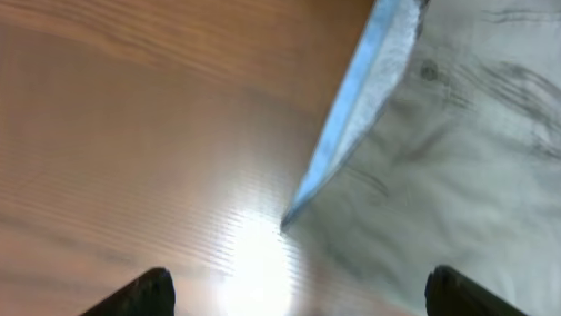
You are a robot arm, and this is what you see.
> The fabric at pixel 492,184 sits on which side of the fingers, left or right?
right
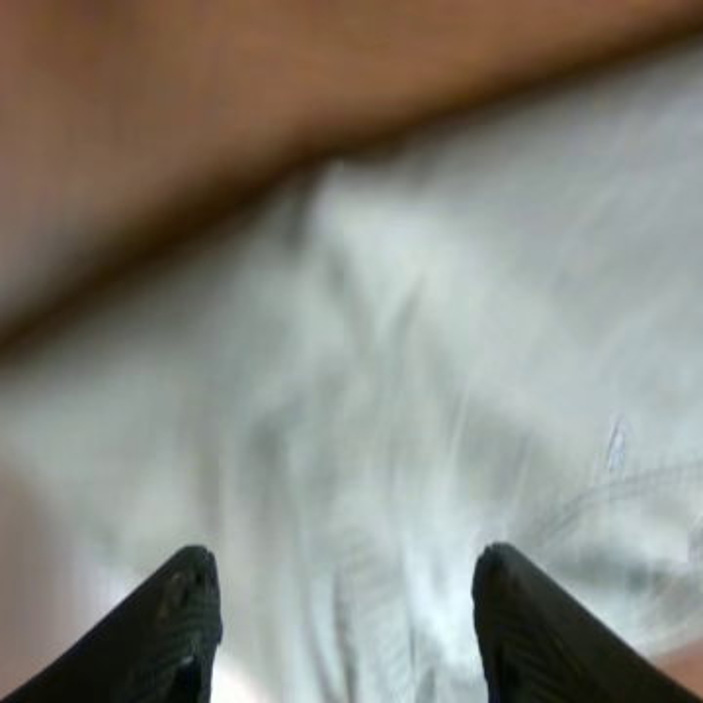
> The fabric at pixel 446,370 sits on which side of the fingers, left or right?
right
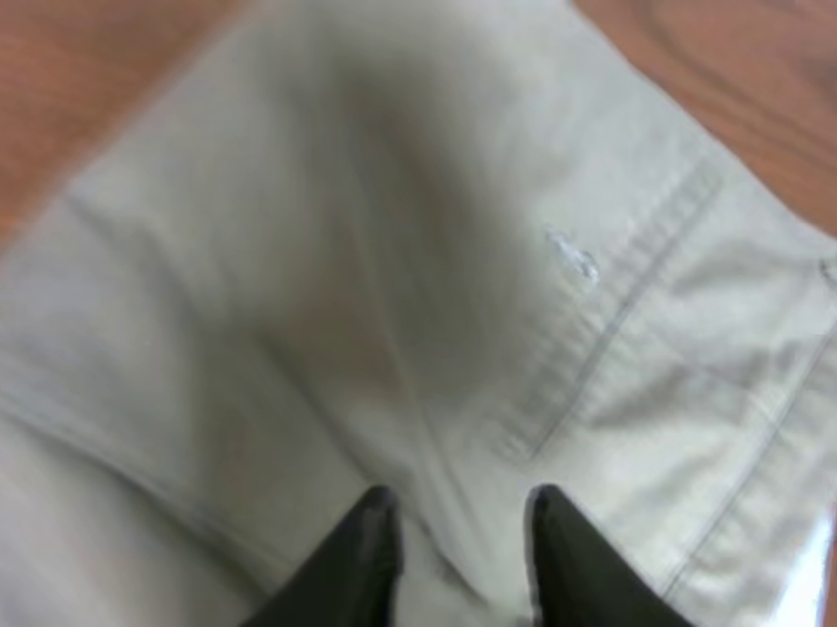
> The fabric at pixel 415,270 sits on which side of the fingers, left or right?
left
